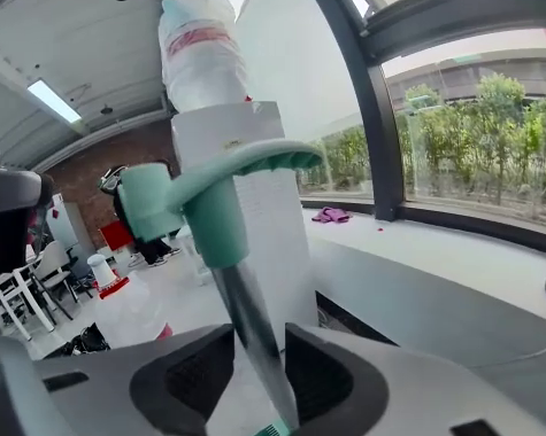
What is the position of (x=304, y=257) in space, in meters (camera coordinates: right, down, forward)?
(0.101, 0.126, 0.545)

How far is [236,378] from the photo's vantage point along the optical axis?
47.2 cm

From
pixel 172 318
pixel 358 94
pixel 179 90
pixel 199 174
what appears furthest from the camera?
pixel 172 318

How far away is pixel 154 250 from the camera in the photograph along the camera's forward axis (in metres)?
1.890

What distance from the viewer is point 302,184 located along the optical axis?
120.3 centimetres

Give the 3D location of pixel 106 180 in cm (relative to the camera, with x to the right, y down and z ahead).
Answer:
(-176.1, -46.7, 139.3)

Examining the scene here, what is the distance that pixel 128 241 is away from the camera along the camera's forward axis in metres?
2.574

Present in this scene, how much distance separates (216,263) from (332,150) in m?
0.960

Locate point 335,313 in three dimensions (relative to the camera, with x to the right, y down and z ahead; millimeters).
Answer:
(279, 410, 670)

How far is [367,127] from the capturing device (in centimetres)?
56.5

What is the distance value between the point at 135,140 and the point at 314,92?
12.424 feet

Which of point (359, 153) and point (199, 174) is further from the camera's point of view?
point (359, 153)

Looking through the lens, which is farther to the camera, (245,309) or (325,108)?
(325,108)

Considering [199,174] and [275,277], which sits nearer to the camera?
[199,174]

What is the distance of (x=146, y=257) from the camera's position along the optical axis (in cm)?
182.5

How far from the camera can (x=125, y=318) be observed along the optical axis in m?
0.386

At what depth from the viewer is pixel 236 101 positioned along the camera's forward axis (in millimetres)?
461

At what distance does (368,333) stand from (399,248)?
1.116 ft

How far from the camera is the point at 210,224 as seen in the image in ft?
0.233

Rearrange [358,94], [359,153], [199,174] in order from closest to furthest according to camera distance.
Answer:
[199,174], [358,94], [359,153]

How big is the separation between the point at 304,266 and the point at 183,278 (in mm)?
1283

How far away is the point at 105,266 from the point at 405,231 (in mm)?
1003

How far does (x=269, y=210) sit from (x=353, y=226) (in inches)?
14.94
